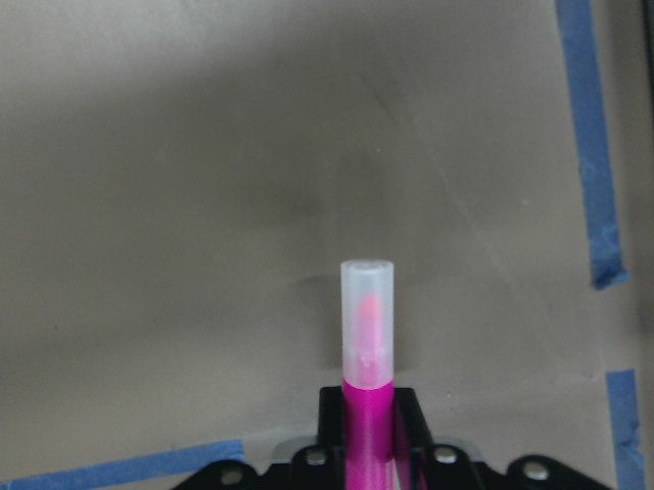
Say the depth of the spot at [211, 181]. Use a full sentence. The camera's distance to the spot at [211, 181] comes out to 154 millimeters.
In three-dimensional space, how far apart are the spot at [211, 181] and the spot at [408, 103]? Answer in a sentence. In the real scene, the spot at [211, 181] and the spot at [408, 103] are separated by 67 millimeters, point to point.
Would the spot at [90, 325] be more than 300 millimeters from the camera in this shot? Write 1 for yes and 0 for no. 0
